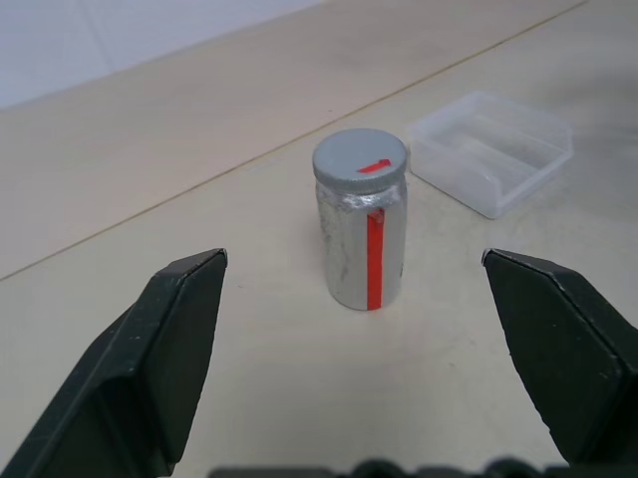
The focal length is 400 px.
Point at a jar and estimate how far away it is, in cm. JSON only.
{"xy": [361, 224], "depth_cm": 19.4}
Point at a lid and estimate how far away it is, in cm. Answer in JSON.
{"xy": [359, 163], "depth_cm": 18.7}
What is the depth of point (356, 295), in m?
0.223
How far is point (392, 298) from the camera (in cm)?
23.0
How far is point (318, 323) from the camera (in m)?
0.228
